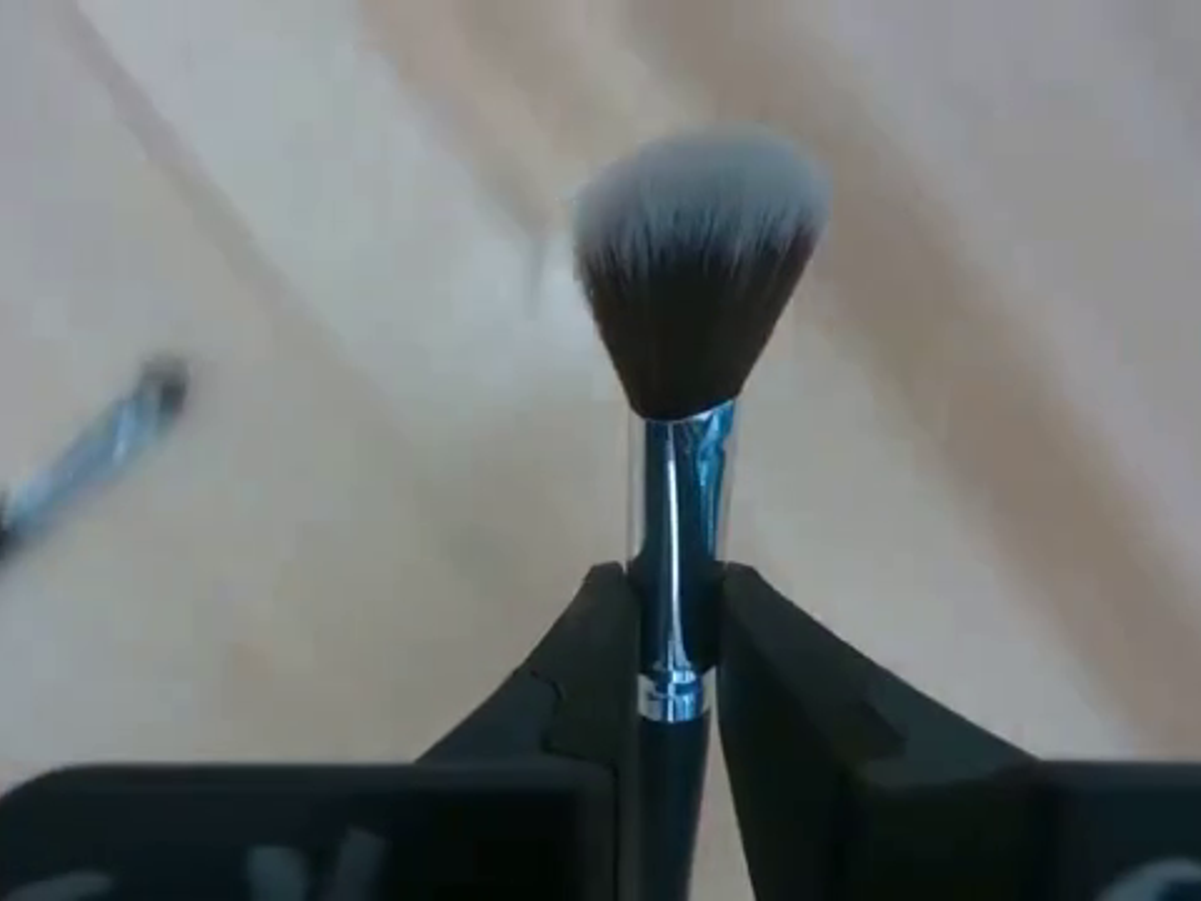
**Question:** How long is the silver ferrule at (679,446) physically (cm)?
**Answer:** 3.6

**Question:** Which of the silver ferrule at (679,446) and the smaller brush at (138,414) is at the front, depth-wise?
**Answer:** silver ferrule

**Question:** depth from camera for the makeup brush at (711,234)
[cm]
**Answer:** 9.2

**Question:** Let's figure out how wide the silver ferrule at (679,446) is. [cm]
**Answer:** 1.1

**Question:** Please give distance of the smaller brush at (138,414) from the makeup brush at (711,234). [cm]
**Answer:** 12.0

